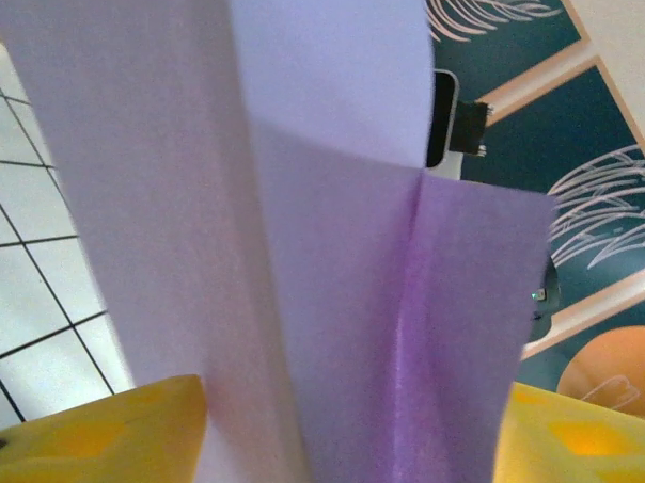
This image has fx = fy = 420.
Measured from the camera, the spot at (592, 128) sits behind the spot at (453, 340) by 548 mm.
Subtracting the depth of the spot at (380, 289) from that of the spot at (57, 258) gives 391 mm.
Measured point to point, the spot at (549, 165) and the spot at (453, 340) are 662 mm apart.
